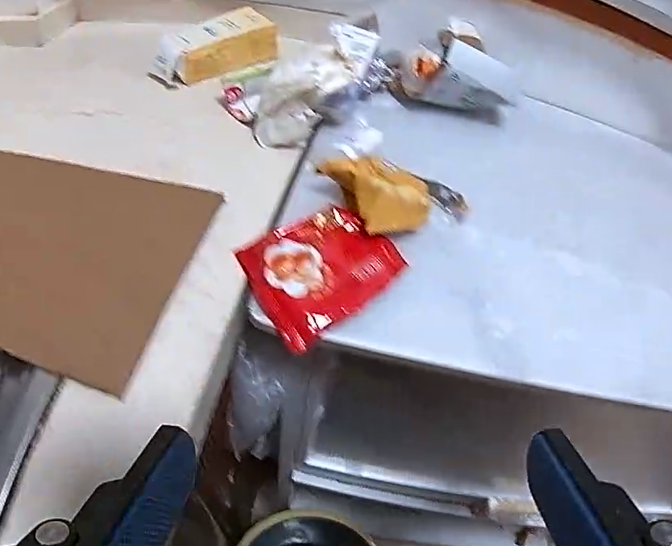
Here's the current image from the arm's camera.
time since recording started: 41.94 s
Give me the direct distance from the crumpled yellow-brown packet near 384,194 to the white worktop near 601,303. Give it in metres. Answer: About 0.201 metres.
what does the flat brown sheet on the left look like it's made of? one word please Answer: cardboard
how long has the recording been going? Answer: it's been going for 41.94 s.
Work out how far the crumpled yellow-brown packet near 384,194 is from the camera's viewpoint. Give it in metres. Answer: Estimated at 0.347 metres.
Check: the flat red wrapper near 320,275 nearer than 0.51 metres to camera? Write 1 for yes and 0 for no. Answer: 1
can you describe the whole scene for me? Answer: two pale work surfaces meet at an angle, with a red packet and a crumpled yellow-brown one near the join and more wrappers and packaging further back. a flat brown sheet lies on the left, and there's an open space with a shelf under the right-hand surface. two dark gripper fingers poke in at the bottom of the view.
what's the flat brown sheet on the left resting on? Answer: it's resting on the cream-coloured counter.
